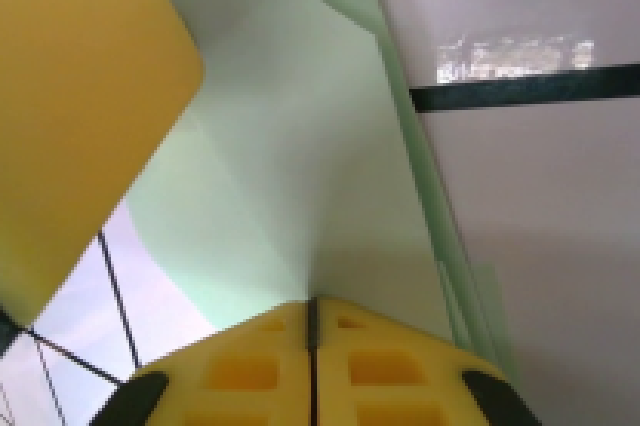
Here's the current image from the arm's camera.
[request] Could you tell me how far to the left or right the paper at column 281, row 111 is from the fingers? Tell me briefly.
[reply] It's 0.6cm left.
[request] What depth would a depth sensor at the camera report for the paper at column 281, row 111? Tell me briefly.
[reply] I'd say 8.8cm.
